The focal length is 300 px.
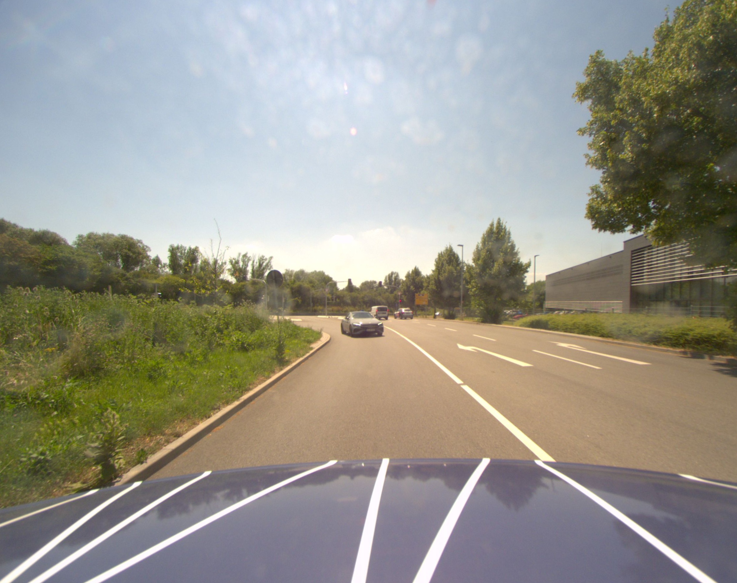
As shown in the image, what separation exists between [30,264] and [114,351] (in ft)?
188

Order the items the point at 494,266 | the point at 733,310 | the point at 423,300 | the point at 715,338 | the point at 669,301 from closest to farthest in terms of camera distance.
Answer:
1. the point at 733,310
2. the point at 715,338
3. the point at 494,266
4. the point at 669,301
5. the point at 423,300

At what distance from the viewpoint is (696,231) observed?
25.0ft

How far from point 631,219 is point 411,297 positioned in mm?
55275

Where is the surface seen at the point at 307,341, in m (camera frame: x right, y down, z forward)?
(-2.53, 2.16, 12.69)

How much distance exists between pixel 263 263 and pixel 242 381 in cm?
7529

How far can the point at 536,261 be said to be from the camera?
29776mm

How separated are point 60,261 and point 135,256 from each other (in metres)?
12.6

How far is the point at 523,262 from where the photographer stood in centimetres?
2531

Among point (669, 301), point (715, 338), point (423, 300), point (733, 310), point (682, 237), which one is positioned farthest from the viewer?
point (423, 300)

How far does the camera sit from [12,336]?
250 inches

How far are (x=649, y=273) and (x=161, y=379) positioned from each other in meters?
48.5

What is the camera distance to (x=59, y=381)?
5086 millimetres

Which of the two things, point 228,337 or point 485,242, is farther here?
point 485,242

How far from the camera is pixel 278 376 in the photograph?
7354mm

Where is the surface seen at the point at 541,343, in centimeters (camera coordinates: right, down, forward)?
(728, 217, 1190)

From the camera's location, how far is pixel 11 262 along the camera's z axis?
4101 centimetres

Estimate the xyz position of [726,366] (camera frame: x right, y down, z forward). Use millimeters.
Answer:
(8694, 1816, 6561)

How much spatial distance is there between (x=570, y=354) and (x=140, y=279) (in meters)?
61.7

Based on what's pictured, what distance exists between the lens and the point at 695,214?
7900 millimetres

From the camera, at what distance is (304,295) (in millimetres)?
75354

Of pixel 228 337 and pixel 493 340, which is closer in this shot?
pixel 228 337

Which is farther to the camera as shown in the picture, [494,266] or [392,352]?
[494,266]
